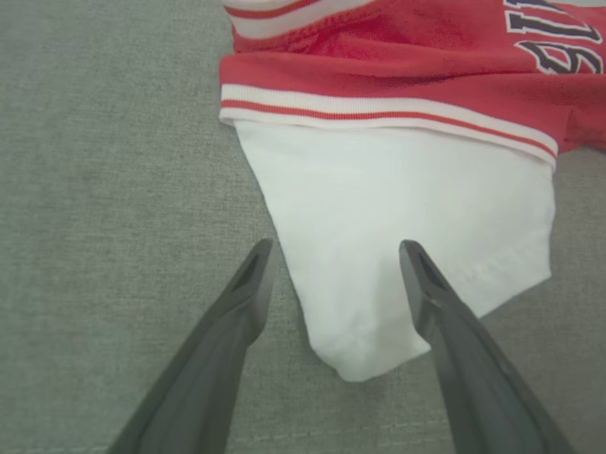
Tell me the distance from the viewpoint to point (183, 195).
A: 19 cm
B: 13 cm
B: 13 cm

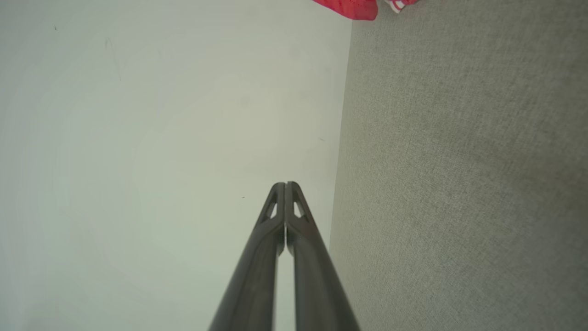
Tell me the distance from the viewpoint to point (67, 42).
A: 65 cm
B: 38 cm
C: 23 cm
B: 38 cm

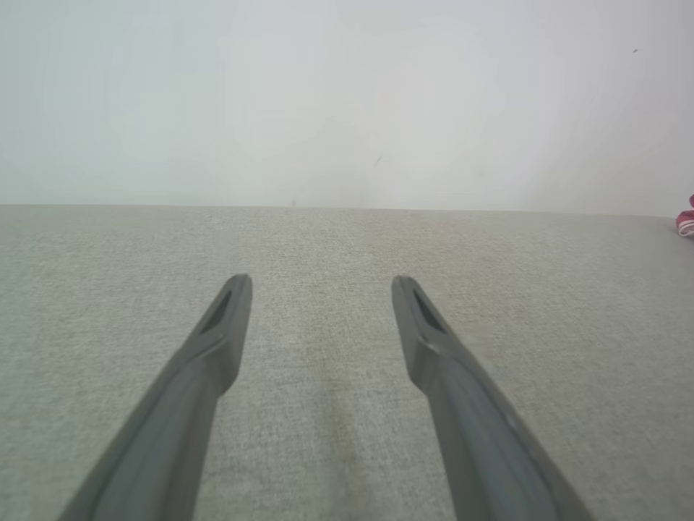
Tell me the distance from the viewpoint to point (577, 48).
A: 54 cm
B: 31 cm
A: 54 cm

